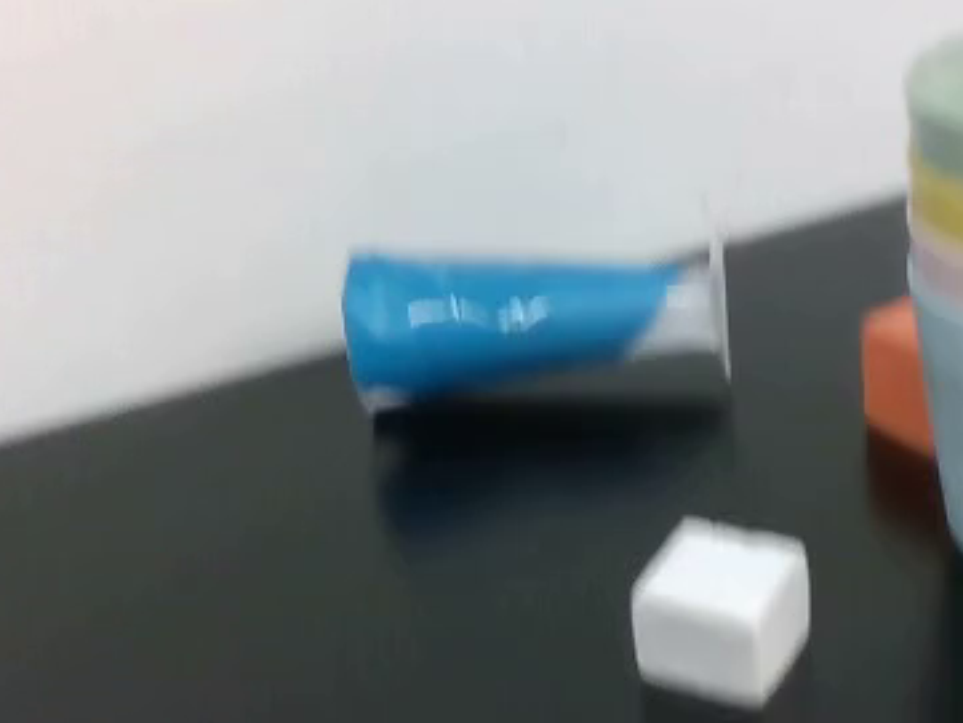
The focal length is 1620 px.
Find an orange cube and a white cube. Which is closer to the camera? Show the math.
Orange cube: pixel (892, 369), depth: about 51.5 cm
White cube: pixel (726, 590), depth: about 41.8 cm
Compare the depths: 41.8 < 51.5
Closer to the camera: white cube
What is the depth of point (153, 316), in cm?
62.1
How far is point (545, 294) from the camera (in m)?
0.566
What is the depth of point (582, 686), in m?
0.434
